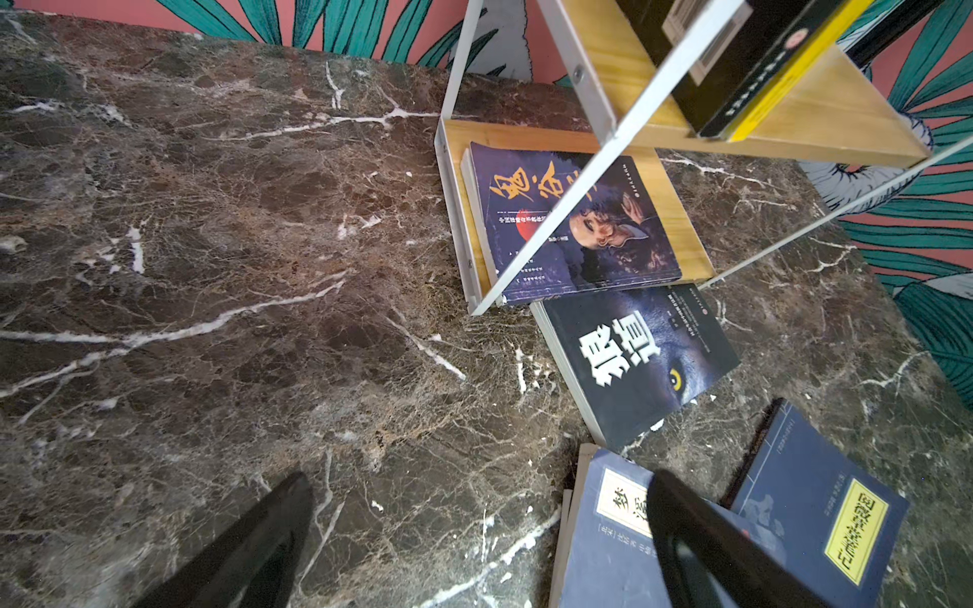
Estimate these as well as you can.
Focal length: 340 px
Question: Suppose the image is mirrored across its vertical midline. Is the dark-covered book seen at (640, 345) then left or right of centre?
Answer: Left.

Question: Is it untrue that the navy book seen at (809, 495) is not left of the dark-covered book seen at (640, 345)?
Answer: No.

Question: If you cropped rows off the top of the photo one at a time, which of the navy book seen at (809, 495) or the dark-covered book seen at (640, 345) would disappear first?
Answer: The dark-covered book.

